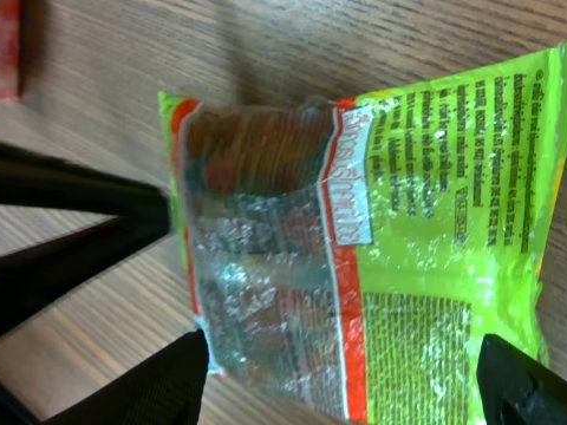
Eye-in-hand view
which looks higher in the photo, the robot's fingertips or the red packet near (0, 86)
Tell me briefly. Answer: In the photo, the red packet near (0, 86) appears higher than the robot's fingertips.
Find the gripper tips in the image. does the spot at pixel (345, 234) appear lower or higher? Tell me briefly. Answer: In the image, the spot at pixel (345, 234) appears higher than the gripper tips.
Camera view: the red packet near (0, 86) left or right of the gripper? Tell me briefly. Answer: My answer: left.
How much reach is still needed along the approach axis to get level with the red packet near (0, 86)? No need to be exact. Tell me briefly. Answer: Around 159 millimeters forward.
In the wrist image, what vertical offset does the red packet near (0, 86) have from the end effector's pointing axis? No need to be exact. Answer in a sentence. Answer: I'd say 45 millimeters up.
